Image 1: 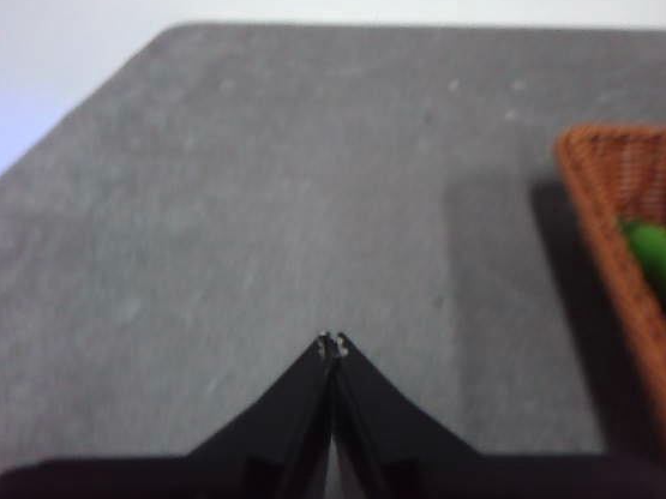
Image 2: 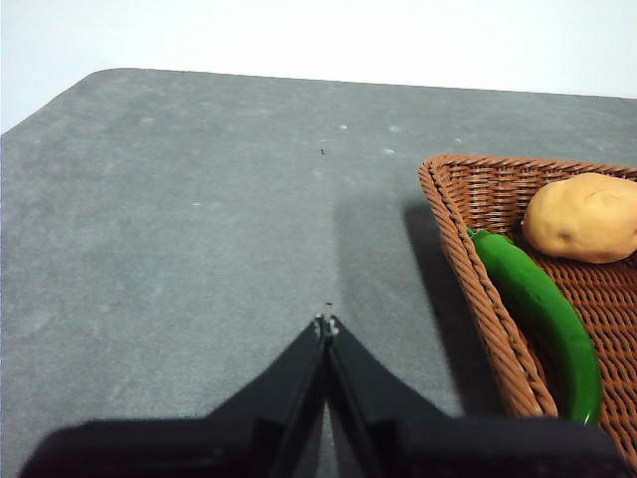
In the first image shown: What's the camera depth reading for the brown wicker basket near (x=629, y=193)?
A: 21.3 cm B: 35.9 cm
B
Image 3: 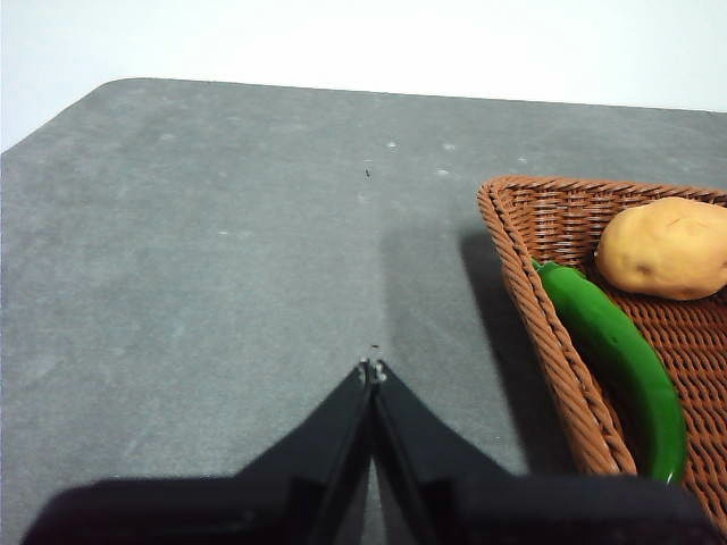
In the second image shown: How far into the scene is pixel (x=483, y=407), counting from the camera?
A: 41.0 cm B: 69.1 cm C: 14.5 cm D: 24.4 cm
D
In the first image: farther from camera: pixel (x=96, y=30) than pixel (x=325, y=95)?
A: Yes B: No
A
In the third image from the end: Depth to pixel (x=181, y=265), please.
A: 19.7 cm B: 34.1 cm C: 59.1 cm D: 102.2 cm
B
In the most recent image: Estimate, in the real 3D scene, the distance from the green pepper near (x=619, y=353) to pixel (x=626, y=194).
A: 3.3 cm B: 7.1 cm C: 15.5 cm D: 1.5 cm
C
